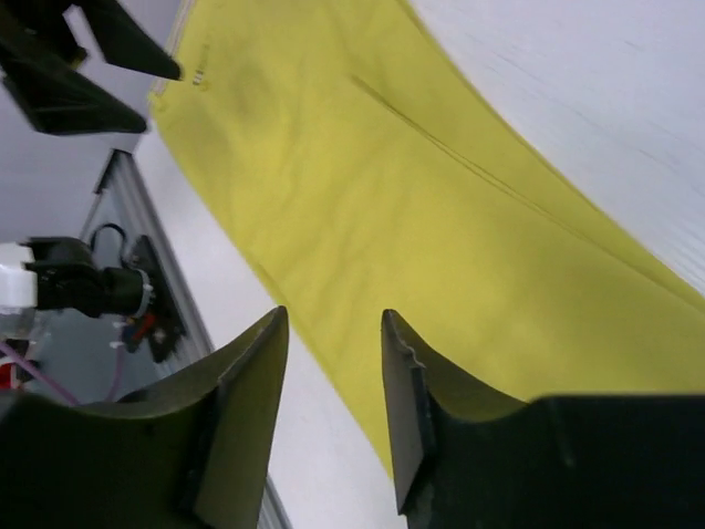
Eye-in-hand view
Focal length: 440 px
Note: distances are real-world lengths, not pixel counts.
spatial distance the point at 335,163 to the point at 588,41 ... 21.3 centimetres
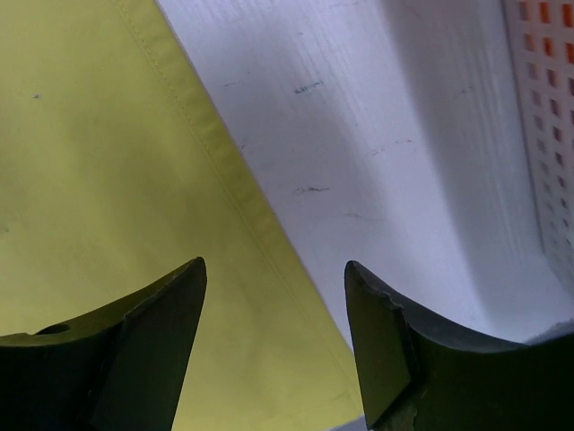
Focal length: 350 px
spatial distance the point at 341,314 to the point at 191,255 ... 9.0 centimetres
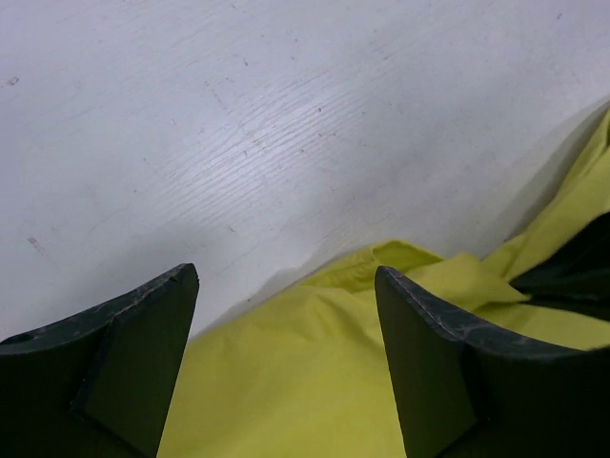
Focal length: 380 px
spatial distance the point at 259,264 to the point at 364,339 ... 9.6 centimetres
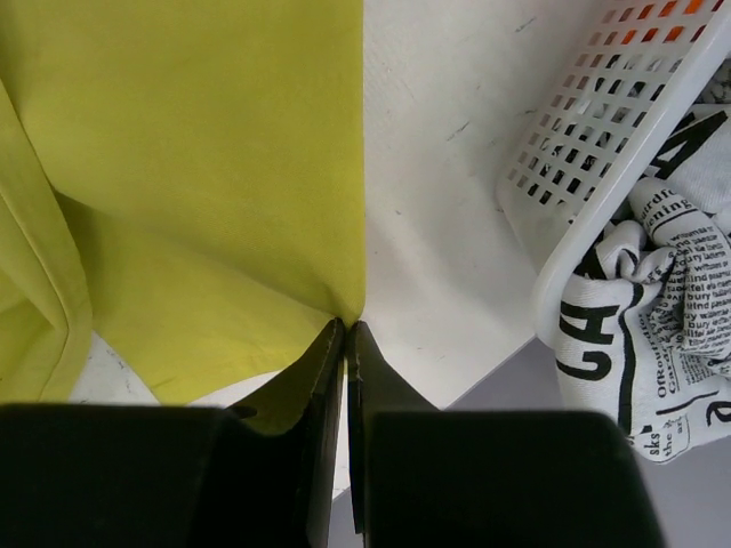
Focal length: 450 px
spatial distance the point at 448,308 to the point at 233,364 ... 14.8 centimetres
